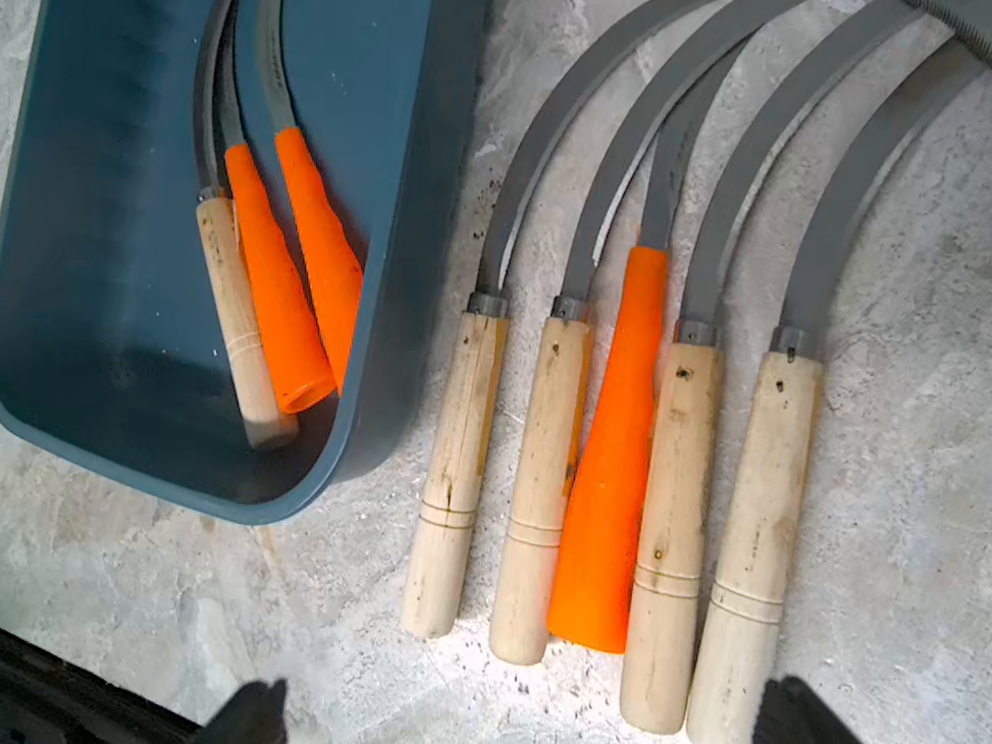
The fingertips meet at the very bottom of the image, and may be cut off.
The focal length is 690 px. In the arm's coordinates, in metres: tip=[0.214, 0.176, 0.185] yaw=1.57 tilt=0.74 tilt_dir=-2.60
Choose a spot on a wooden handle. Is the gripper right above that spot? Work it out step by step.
Wooden handle: at (764, 514)
Where the gripper would land: (707, 552)
Offset right in the picture ≈ 0.020 m
Offset up in the picture ≈ 0.014 m
Picture right, in the arm's axes = (cos(yaw), sin(yaw)) = (cos(1.57), sin(1.57)) = (0.001, 1.000)
Picture up, in the arm's axes = (-sin(yaw), cos(yaw)) = (-1.000, 0.001)
Move = offset right × picture right + offset up × picture up = 0.020 × (0.001, 1.000) + 0.014 × (-1.000, 0.001) = (-0.014, 0.020) m
Goal = tip + move = (0.214, 0.176) + (-0.014, 0.020) = (0.200, 0.196) m
Distance to move = √((-0.014)² + 0.020²) = 0.024 m
Lined up (within 0.02 m)? 0.024 ≥ 0.02, so no
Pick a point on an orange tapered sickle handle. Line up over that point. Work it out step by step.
Orange tapered sickle handle: at (301, 373)
Where the gripper would land: (707, 552)
Offset right in the picture ≈ -0.178 m
Offset up in the picture ≈ 0.062 m
Picture right, in the arm's axes = (cos(yaw), sin(yaw)) = (cos(1.57), sin(1.57)) = (0.001, 1.000)
Picture up, in the arm's axes = (-sin(yaw), cos(yaw)) = (-1.000, 0.001)
Move = offset right × picture right + offset up × picture up = -0.178 × (0.001, 1.000) + 0.062 × (-1.000, 0.001) = (-0.062, -0.178) m
Goal = tip + move = (0.214, 0.176) + (-0.062, -0.178) = (0.152, -0.002) m
Distance to move = √((-0.062)² + (-0.178)²) = 0.188 m
Lined up to begin with (within 0.02 m)? 0.188 ≥ 0.02, so no
